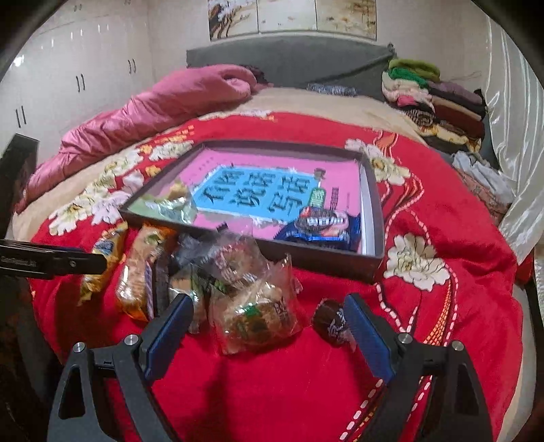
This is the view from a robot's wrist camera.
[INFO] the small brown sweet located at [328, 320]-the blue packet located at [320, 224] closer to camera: the small brown sweet
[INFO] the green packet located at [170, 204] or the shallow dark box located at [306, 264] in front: the shallow dark box
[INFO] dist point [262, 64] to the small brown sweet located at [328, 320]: 2234 mm
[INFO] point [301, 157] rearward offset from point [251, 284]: 194 mm
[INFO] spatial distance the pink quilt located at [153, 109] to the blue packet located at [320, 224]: 793 mm
